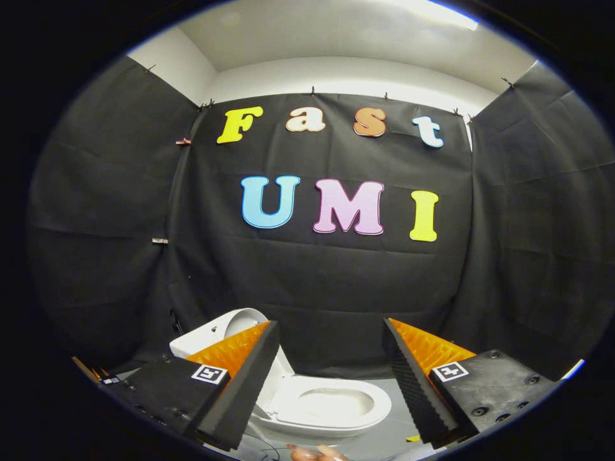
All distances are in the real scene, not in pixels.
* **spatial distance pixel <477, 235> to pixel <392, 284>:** 60.0cm
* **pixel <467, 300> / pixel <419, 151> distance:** 107.5cm
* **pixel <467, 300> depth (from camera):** 83.9cm
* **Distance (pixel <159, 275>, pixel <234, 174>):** 83.5cm
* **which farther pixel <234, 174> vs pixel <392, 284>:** pixel <234, 174>
